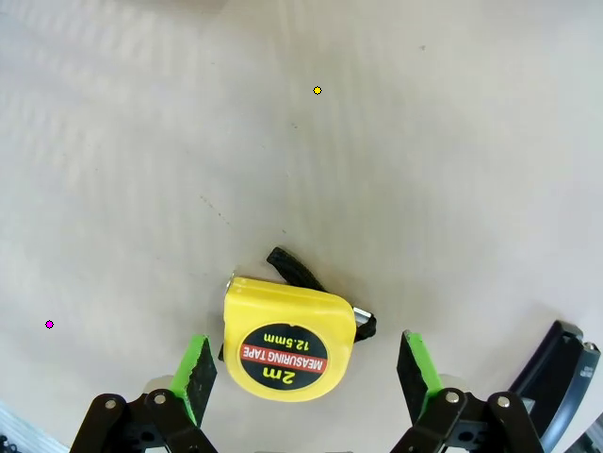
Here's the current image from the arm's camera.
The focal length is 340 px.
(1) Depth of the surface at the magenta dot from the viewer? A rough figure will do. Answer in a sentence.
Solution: The image puts the surface at the magenta dot at a depth of 17 cm.
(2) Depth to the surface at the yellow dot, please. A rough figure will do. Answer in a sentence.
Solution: Seen from the camera, the surface at the yellow dot lies at a depth of 13 cm.
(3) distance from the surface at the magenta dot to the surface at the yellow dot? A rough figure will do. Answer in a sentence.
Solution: The estimated distance from the surface at the yellow dot to the surface at the magenta dot is 20 cm.
